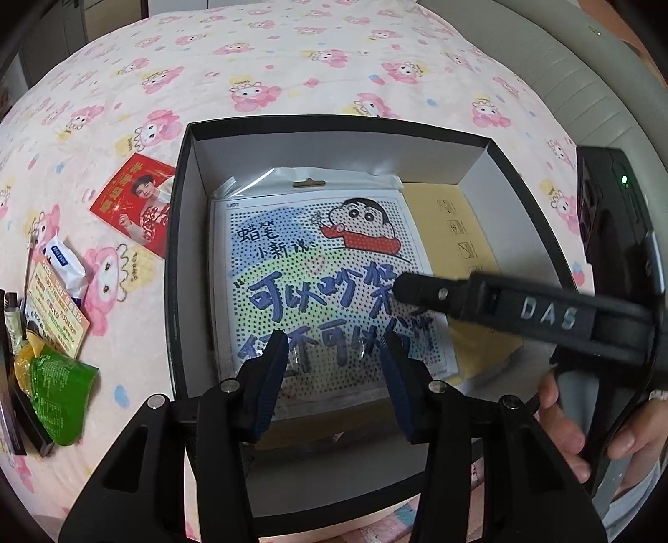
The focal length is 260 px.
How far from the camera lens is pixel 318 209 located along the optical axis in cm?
20.4

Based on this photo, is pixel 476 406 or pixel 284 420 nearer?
pixel 476 406

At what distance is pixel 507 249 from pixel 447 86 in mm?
345

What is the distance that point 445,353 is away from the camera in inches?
7.02

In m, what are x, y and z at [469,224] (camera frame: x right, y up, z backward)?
(0.158, 0.055, -0.262)

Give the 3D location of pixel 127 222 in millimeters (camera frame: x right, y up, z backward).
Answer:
(-200, 49, -188)

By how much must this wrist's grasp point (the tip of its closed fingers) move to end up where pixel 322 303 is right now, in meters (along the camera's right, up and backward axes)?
(-0.006, 0.014, -0.044)

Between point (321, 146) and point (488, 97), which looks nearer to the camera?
point (321, 146)

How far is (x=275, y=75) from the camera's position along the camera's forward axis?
315 millimetres

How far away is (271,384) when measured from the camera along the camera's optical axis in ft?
0.277

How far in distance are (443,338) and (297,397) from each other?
117 mm

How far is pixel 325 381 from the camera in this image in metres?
0.156

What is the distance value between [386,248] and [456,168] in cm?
15.2

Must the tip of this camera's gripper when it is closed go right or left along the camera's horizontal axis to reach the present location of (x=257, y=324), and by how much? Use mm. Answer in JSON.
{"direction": "left", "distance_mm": 49}

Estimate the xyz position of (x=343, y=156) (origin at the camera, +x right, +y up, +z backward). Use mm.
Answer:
(10, 100, -208)

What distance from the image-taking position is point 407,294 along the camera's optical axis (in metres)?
0.126

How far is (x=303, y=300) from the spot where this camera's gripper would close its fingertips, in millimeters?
50

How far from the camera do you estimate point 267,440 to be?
14.5 cm

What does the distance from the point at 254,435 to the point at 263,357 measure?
0.120 ft

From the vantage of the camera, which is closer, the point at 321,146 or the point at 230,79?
the point at 321,146

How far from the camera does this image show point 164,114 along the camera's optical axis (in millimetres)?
242

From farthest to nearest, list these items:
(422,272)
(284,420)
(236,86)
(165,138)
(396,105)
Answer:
1. (396,105)
2. (236,86)
3. (165,138)
4. (422,272)
5. (284,420)

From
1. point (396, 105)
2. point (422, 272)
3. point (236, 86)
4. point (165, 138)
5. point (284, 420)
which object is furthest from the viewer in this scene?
point (396, 105)

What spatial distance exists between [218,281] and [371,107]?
1.056ft

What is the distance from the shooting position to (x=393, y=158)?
0.728 ft

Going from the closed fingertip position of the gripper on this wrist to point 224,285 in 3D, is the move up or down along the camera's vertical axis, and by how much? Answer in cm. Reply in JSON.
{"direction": "up", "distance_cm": 2.6}

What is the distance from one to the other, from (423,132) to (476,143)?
0.078 m
